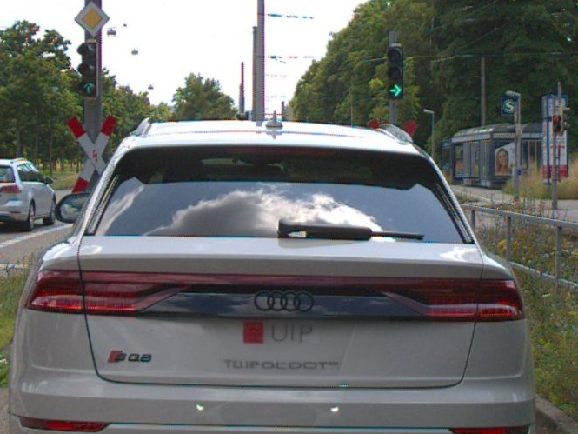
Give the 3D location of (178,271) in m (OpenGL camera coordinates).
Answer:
(-0.37, -0.17, -4.69)

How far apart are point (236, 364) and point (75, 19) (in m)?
17.6

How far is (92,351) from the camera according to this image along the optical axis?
4.69 meters

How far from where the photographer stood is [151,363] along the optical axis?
465cm

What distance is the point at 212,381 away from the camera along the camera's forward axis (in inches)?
183

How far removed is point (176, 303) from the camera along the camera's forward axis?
474 cm

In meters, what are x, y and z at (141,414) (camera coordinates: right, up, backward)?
(-0.48, -0.61, -4.61)

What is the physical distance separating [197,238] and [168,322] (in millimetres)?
283

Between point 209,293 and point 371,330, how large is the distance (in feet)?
1.83

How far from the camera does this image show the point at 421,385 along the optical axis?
15.4 ft

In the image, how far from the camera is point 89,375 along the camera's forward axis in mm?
4704

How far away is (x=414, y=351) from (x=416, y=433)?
0.26 m

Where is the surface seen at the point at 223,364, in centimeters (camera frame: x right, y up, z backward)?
(-21, -47, -465)

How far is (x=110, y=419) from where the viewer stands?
4675 millimetres

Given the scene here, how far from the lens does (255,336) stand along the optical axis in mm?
4668

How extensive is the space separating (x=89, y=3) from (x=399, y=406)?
59.7ft

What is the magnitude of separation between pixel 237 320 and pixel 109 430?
551 mm

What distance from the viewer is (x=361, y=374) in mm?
4737
